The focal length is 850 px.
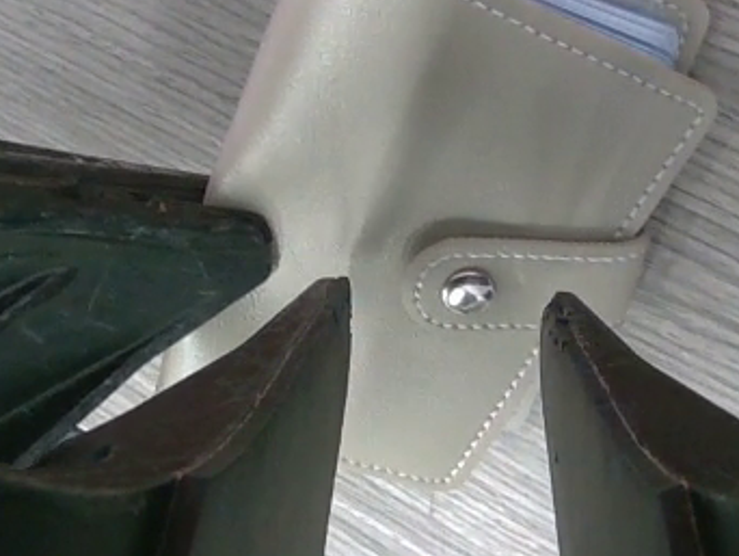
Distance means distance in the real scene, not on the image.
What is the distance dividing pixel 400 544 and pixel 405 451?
1.93 inches

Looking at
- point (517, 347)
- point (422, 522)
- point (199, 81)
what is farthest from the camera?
point (422, 522)

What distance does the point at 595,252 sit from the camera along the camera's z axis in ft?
0.509

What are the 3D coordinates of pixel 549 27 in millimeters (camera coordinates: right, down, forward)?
(29, -40, 131)

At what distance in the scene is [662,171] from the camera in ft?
0.484

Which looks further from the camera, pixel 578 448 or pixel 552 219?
pixel 552 219

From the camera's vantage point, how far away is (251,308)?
165 mm

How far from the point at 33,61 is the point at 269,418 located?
162 mm

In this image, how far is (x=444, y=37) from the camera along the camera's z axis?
131 mm

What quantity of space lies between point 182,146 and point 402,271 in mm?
77

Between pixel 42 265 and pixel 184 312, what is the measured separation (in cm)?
2.7

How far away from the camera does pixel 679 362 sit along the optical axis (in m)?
0.173

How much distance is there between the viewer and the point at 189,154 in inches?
8.19

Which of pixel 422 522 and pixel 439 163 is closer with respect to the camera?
pixel 439 163

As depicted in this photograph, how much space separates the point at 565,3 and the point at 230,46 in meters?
0.082

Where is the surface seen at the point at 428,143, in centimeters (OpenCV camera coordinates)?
(1.0, -2.3, 14.2)

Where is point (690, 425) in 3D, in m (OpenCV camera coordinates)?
(0.033, 0.015, 0.085)

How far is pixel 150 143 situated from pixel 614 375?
145 mm

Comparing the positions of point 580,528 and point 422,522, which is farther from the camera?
point 422,522

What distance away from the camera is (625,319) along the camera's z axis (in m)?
0.174

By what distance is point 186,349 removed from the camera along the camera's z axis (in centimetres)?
17.0

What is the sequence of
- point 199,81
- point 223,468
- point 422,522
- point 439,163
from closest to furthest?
point 223,468, point 439,163, point 199,81, point 422,522

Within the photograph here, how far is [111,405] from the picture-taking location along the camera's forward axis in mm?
252
